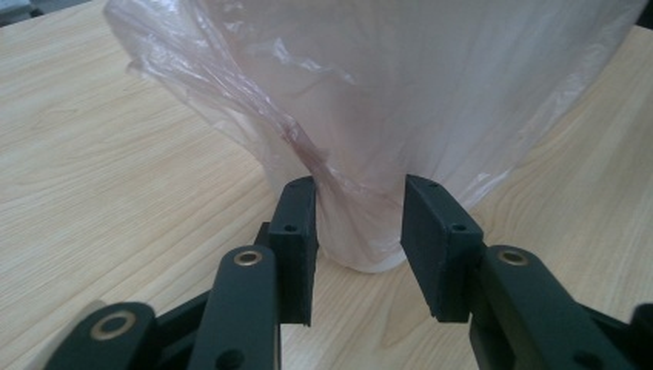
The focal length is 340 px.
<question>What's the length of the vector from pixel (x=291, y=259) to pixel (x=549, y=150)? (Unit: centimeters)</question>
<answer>Just about 24.6cm.</answer>
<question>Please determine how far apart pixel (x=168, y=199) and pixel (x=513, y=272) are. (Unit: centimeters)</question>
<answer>Looks like 20.2cm.</answer>
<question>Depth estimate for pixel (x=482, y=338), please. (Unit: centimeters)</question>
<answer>6.6cm.</answer>
